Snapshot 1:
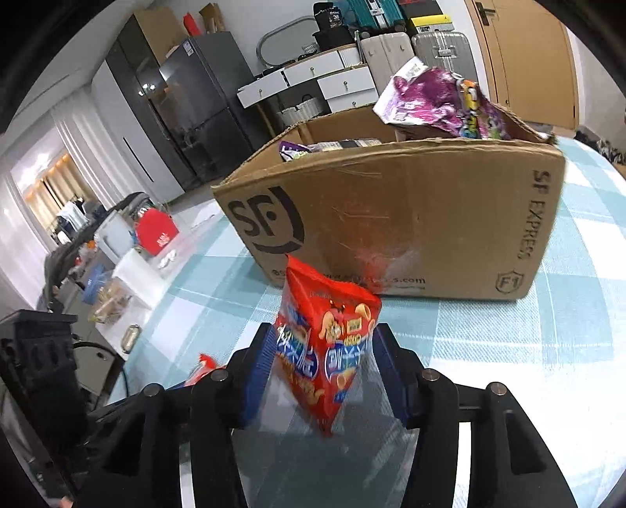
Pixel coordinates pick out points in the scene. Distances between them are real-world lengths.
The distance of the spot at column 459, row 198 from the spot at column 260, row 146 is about 83.9 inches.
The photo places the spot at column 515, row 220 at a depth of 3.2 inches.
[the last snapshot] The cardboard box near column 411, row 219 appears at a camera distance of 4.2 inches.
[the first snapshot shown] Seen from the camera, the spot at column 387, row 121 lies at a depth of 4.0 inches.
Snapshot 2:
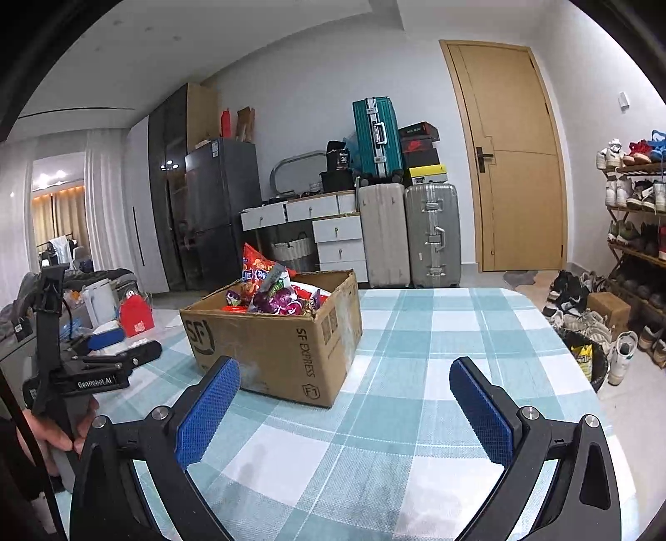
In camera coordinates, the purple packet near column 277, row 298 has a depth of 9.3 inches.
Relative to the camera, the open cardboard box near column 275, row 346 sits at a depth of 9.0 inches.
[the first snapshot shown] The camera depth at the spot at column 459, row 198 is 3.5 inches.
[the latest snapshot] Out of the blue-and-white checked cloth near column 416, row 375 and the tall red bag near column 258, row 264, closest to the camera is the blue-and-white checked cloth.
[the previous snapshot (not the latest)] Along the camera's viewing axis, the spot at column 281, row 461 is 4.3 inches out.
